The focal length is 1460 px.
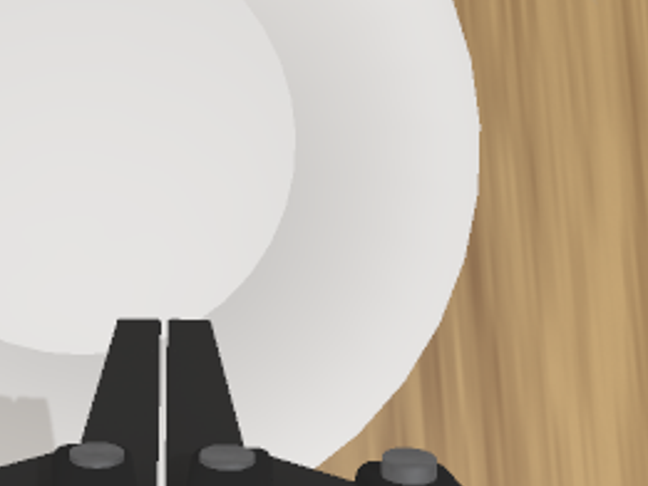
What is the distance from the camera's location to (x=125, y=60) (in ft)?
0.854

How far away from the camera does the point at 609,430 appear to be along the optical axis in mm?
284

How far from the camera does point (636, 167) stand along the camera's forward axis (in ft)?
0.961

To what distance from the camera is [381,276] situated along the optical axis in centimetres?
26.1

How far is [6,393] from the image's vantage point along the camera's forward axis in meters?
0.242

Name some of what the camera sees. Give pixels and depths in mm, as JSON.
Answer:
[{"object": "plate", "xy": [63, 115], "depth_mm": 256}]

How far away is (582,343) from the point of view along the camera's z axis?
0.934 feet

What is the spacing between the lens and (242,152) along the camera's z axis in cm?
26.5

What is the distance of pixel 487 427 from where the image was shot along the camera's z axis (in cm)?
27.7
